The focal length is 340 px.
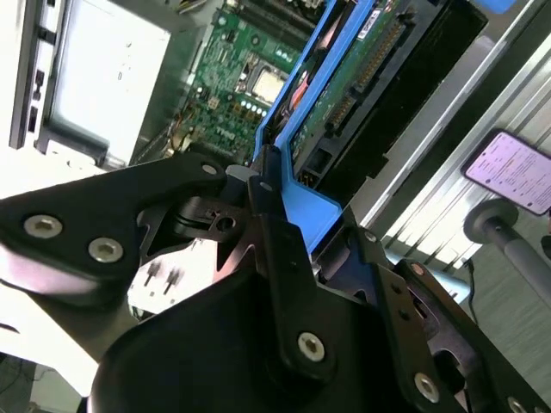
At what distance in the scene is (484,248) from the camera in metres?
1.58

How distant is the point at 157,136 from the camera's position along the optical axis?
41.0cm

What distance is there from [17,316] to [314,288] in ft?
0.20

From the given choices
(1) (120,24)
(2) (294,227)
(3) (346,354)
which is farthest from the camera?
(1) (120,24)

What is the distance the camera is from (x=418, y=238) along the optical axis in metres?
0.56

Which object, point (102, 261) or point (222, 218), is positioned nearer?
point (102, 261)

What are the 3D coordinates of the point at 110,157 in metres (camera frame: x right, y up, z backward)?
(-0.158, 0.046, -0.327)

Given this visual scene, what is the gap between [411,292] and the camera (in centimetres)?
11.5

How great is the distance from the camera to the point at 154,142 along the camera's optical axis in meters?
0.41

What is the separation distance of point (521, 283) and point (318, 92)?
2.01 meters

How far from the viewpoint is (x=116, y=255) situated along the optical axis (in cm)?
6.8

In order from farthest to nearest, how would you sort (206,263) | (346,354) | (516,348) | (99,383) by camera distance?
(516,348) → (206,263) → (346,354) → (99,383)

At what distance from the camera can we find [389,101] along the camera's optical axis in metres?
0.12

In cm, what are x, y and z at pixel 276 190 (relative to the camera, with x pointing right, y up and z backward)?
(0.1, 0.5, -11.9)

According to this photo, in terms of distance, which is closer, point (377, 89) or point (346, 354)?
point (346, 354)

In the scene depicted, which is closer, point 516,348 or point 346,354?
point 346,354

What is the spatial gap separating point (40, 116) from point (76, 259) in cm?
30.2

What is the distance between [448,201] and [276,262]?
514 mm

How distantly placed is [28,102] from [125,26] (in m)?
0.11

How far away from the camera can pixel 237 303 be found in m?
0.07

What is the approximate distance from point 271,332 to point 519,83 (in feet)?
1.69

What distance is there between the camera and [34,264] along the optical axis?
0.06 meters

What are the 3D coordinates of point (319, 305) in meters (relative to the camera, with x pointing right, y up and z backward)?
(0.010, -0.023, -0.077)
